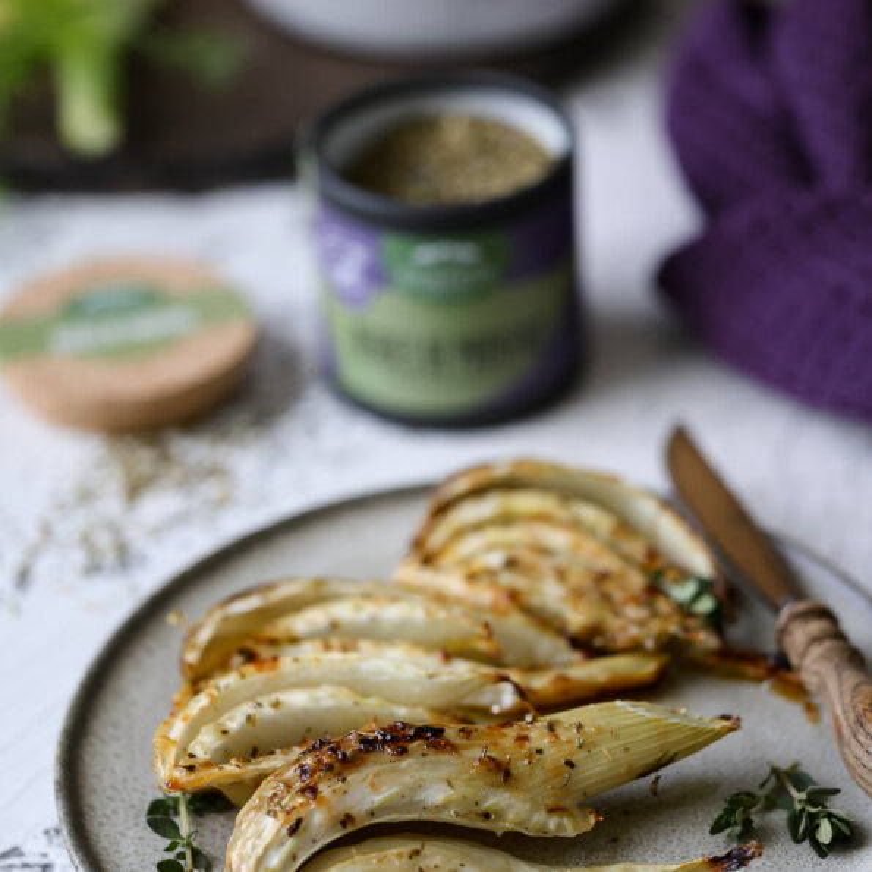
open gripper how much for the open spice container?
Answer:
71 mm
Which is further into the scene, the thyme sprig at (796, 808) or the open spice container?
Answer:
the open spice container
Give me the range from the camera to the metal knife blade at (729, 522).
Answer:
482 mm
